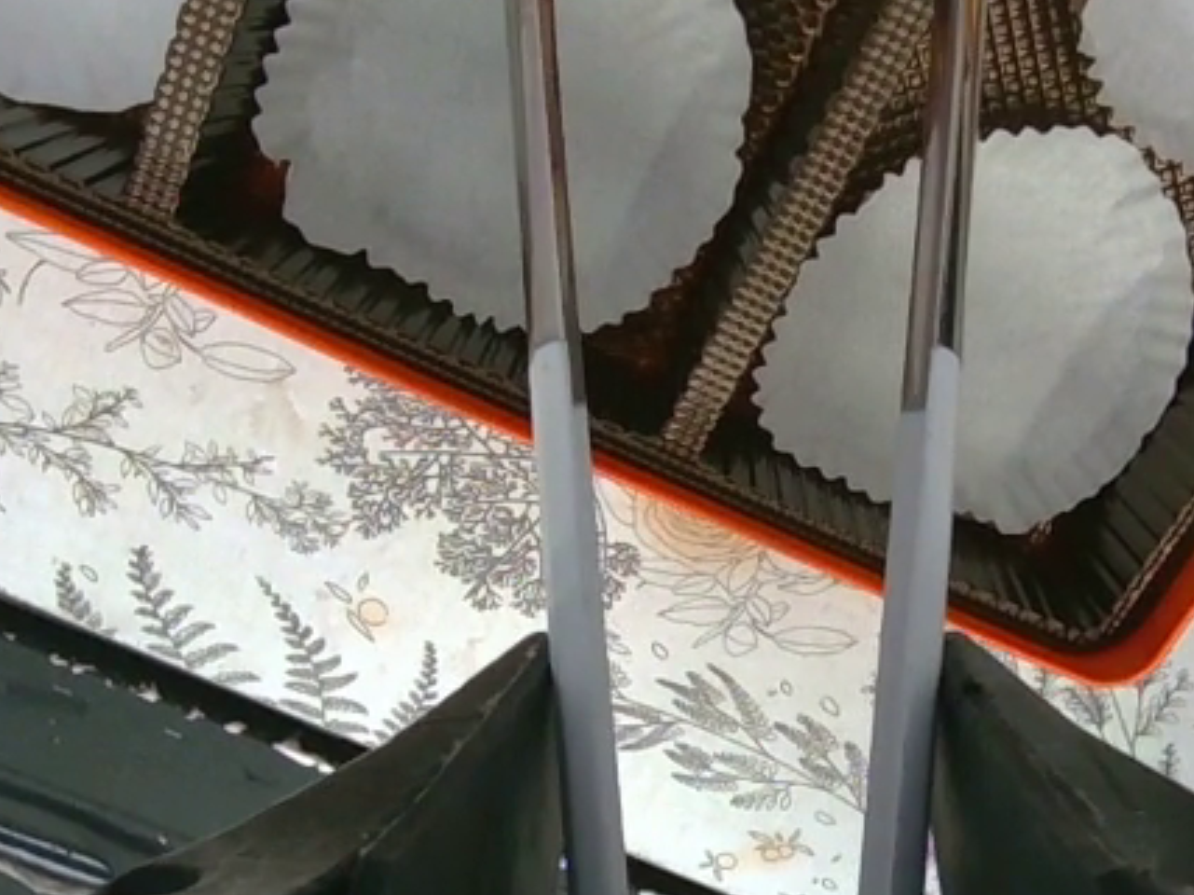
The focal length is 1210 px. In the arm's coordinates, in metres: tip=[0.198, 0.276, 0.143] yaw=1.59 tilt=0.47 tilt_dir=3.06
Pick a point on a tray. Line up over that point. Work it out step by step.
Tray: at (152, 180)
Spot straight below the gripper: (727, 415)
Gap right in the image ≈ -0.099 m
Gap up in the image ≈ 0.047 m
Image right, in the arm's axes = (cos(yaw), sin(yaw)) = (cos(1.59), sin(1.59)) = (-0.019, 1.000)
Image up, in the arm's axes = (-sin(yaw), cos(yaw)) = (-1.000, -0.019)
Move = gap right × image right + gap up × image up = -0.099 × (-0.019, 1.000) + 0.047 × (-1.000, -0.019) = (-0.045, -0.100) m
Target = tip + move = (0.198, 0.276) + (-0.045, -0.100) = (0.153, 0.176) m
Distance to move = √((-0.045)² + (-0.100)²) = 0.110 m
Lined up before moving (within 0.02 m)? 0.110 ≥ 0.02, so no
